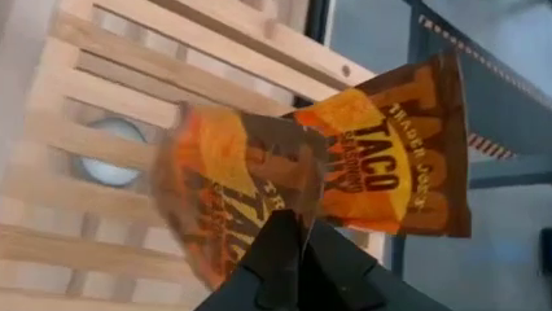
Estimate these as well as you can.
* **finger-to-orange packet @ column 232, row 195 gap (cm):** 3
